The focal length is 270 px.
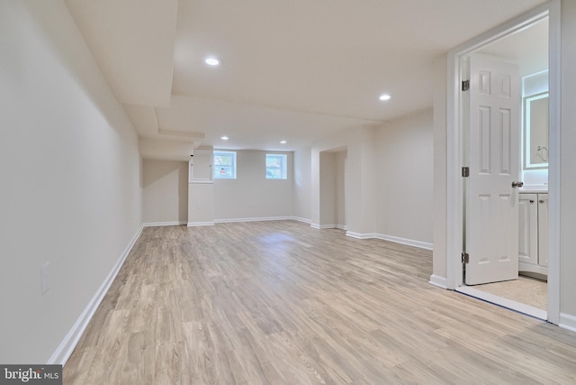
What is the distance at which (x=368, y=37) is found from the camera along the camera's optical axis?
232 centimetres

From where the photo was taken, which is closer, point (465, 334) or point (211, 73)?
point (465, 334)

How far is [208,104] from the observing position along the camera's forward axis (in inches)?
155

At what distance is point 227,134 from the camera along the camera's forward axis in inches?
239

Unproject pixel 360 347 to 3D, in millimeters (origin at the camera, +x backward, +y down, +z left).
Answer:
(-1553, 906, -424)

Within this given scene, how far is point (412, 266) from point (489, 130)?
1.73 meters

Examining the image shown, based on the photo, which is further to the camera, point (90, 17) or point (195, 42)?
point (195, 42)

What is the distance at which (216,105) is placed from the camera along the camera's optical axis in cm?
404

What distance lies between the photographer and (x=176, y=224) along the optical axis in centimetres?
748

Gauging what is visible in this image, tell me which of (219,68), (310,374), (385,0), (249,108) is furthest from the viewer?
(249,108)

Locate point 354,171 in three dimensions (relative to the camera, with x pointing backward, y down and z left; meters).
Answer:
(-5.48, -0.43, -1.37)

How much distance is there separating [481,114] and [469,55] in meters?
0.56

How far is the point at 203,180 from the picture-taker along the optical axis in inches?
289

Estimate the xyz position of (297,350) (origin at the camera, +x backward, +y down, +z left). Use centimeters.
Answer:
(-153, 91, -5)

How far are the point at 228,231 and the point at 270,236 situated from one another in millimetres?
1315

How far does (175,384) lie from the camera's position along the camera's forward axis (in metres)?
1.25

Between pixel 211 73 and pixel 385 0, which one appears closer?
pixel 385 0

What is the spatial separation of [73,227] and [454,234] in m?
2.99

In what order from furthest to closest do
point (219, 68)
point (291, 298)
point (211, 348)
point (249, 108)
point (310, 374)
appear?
point (249, 108), point (219, 68), point (291, 298), point (211, 348), point (310, 374)

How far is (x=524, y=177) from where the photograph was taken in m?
3.30

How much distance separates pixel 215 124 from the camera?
5.16 m

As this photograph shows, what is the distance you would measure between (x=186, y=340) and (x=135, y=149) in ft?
14.8

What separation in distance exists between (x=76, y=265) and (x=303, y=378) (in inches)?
61.2
